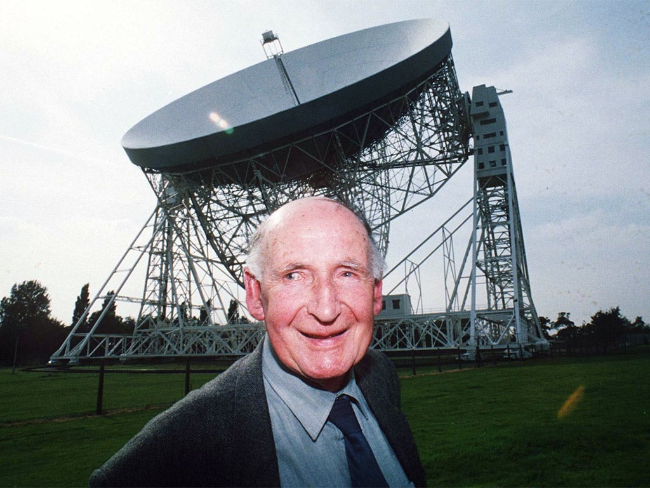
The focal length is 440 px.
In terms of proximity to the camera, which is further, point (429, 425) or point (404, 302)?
point (404, 302)

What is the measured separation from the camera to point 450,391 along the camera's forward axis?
9.72m

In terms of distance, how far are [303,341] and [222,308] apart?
23.9 meters

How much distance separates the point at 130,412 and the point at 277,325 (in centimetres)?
766

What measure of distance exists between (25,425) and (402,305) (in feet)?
65.0

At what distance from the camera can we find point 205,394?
70.2 inches

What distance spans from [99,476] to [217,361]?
96.9 feet

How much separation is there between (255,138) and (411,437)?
572 inches

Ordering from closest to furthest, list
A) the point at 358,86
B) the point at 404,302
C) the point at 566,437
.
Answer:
1. the point at 566,437
2. the point at 358,86
3. the point at 404,302

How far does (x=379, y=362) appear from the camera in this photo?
264cm

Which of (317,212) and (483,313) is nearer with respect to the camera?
(317,212)

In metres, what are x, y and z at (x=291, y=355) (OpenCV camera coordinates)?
(-0.14, 0.48, 1.88)

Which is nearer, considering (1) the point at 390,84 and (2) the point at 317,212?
(2) the point at 317,212

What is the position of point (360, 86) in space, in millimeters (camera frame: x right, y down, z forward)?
(1228, -5401, 15086)

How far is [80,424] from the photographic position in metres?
7.21

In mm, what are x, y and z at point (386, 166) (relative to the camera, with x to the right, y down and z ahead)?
(2706, -3372, 19266)

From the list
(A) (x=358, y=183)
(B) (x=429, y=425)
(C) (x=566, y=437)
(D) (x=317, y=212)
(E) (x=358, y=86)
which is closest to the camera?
(D) (x=317, y=212)

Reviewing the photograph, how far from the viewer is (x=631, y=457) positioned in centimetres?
429

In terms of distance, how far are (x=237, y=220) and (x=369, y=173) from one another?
6180 millimetres

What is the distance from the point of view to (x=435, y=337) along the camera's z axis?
73.5 feet

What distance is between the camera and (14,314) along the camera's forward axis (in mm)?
61375

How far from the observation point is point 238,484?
5.40ft

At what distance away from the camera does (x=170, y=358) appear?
32281 millimetres
